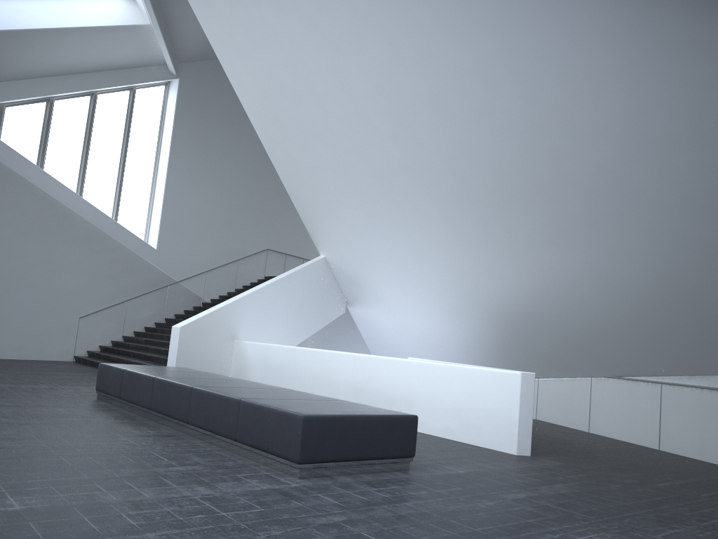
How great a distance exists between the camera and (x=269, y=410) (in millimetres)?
6053

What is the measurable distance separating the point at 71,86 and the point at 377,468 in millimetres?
16133

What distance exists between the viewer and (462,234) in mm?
11780

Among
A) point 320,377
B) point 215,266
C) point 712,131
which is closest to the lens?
point 712,131

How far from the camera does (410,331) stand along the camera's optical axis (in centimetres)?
1745

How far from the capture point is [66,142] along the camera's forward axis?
60.4 ft

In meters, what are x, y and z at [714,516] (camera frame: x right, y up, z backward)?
(3.25, -2.25, -5.68)

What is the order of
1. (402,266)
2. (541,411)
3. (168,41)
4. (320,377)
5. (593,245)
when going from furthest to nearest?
(168,41) → (402,266) → (541,411) → (320,377) → (593,245)

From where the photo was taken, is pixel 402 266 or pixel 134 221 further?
pixel 134 221

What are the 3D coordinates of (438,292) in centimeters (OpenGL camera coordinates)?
(184, -53, -1434)

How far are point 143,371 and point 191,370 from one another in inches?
53.6

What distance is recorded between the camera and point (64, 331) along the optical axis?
58.3ft

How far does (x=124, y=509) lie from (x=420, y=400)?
605 cm

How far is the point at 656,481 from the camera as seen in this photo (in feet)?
23.8

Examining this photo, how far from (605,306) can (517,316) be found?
2.50m

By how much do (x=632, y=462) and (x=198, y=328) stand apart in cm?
879

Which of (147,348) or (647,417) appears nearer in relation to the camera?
(647,417)

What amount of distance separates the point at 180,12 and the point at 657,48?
50.5 ft

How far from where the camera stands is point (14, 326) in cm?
1661

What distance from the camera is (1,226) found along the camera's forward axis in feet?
53.6

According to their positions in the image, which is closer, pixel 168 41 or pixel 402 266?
pixel 402 266

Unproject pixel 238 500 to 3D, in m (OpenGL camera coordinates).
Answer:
(-0.91, -1.74, -4.69)

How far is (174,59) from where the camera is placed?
20254 millimetres
